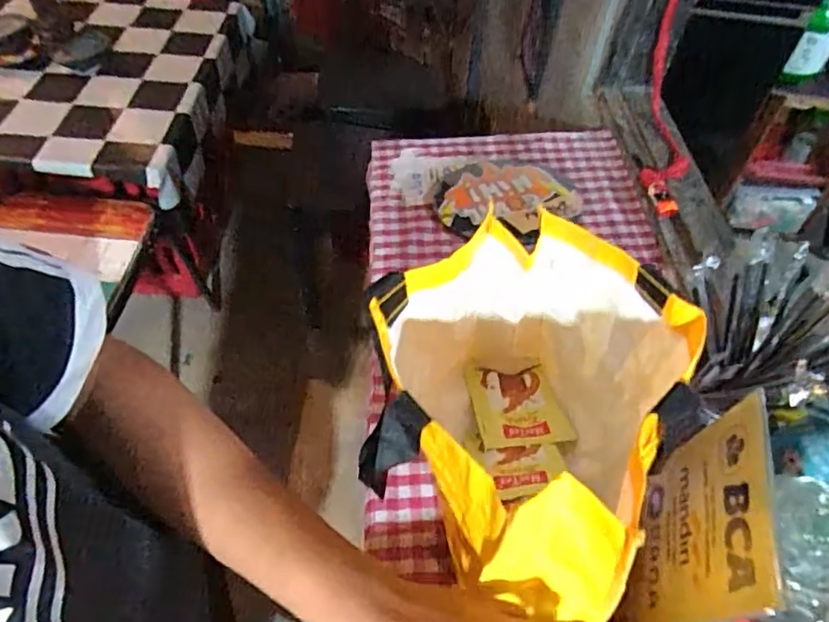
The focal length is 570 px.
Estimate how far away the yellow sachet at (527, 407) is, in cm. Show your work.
Edge pixels: (467, 370), (575, 440)
True span ~ 13.5 cm
Span in the image = sqrt((575 - 467)**2 + (440 - 370)**2) = 129 px
Depth = focal length * true span / span in the image = 570 * 13.5 / 129 = 59.7 cm
